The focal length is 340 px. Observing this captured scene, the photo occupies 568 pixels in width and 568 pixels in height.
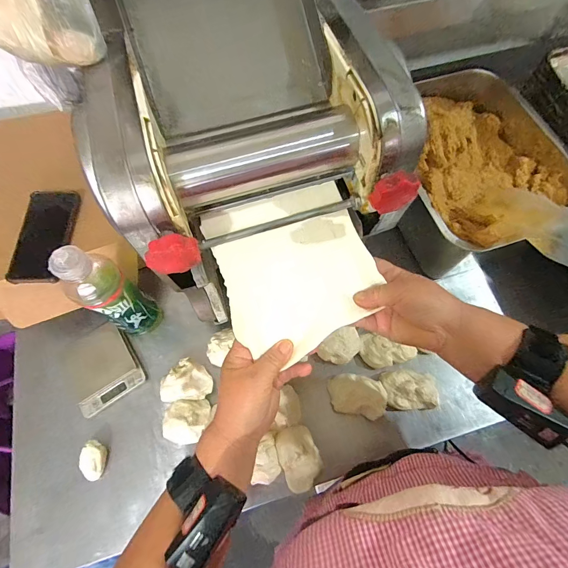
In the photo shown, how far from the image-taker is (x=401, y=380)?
0.51 meters

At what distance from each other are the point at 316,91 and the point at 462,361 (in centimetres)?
31.9

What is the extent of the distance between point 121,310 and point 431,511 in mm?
444

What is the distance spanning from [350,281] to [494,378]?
0.534 ft

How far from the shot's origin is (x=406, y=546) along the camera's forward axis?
0.722 ft

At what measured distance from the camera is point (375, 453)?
0.75m

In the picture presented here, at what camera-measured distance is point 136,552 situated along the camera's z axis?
0.969 ft

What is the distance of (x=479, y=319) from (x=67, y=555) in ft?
2.01

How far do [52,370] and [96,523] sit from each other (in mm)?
245

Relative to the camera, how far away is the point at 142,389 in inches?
21.40

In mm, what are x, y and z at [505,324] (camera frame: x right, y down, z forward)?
(209, 38, 317)

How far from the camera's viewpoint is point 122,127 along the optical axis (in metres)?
0.29

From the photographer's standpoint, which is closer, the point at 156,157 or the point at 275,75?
the point at 156,157

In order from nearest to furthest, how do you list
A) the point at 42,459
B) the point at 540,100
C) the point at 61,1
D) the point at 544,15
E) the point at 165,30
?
the point at 61,1 → the point at 165,30 → the point at 42,459 → the point at 540,100 → the point at 544,15

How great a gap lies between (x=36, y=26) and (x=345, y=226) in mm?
325

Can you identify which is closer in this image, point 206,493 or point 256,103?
point 206,493

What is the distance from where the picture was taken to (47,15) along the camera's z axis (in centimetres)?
27.3

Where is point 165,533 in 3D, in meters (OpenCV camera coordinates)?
(-0.104, 0.220, 0.298)

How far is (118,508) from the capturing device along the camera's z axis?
1.608ft

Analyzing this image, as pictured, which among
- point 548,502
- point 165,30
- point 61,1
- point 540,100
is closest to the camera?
point 548,502

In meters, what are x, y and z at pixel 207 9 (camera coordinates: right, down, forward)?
(-0.079, -0.284, 0.356)

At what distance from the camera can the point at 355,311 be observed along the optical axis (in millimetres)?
368

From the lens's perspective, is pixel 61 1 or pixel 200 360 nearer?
pixel 61 1
